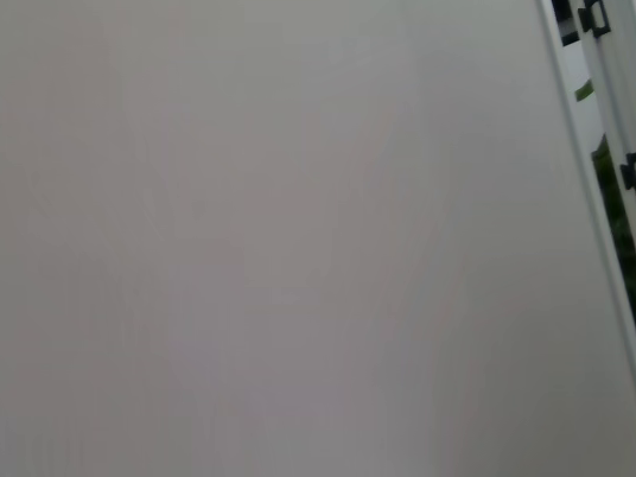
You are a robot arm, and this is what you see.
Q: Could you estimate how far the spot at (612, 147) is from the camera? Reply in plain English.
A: 185.7 cm, roughly.
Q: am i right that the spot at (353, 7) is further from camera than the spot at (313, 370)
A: yes
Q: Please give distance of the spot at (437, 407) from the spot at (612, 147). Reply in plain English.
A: My estimate is 133.2 cm.
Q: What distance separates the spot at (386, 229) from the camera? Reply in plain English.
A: 74.4 cm.
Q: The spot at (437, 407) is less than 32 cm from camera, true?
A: no
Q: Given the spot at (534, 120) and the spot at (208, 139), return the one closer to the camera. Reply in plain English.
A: The spot at (208, 139).
